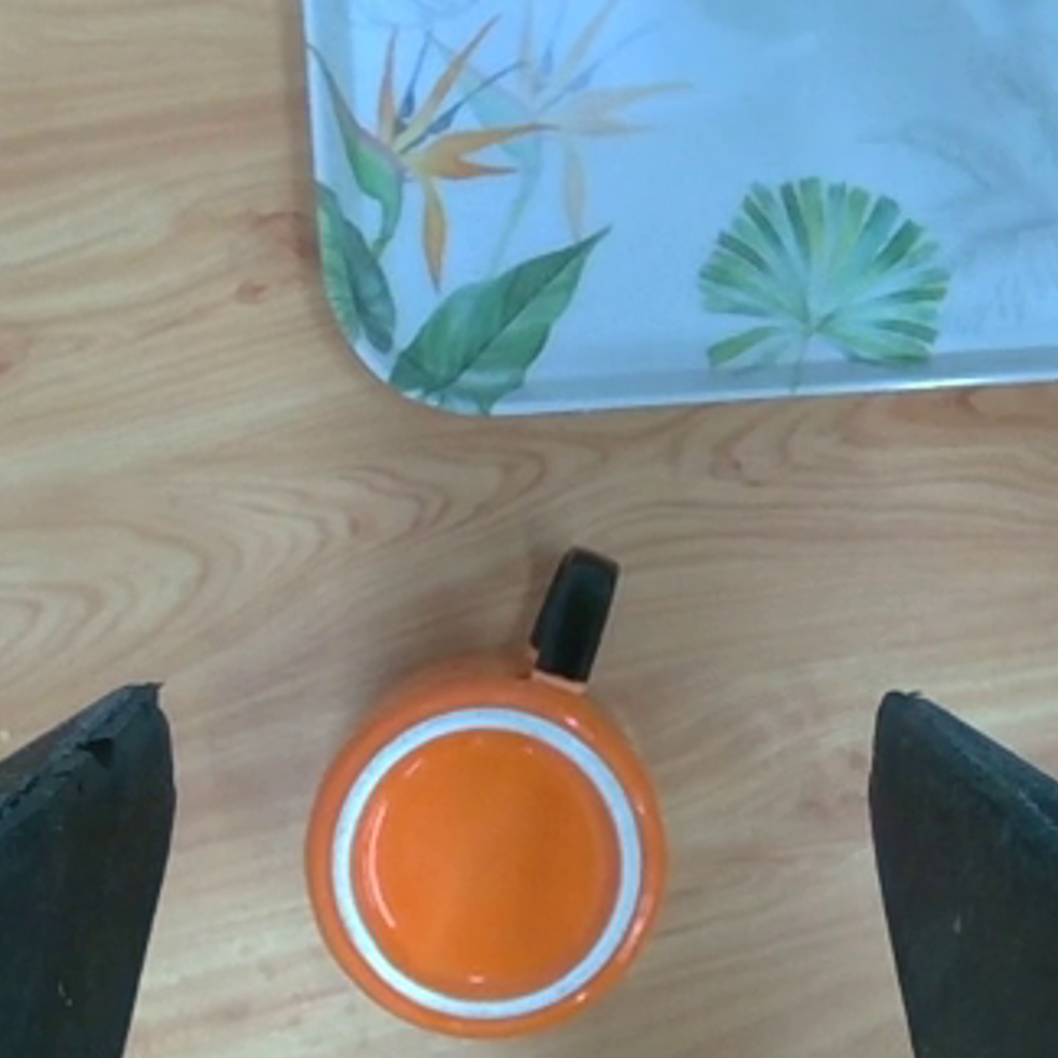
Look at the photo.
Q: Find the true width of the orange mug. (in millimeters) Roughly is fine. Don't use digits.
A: seventy-seven millimetres
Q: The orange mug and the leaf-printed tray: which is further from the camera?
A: the leaf-printed tray
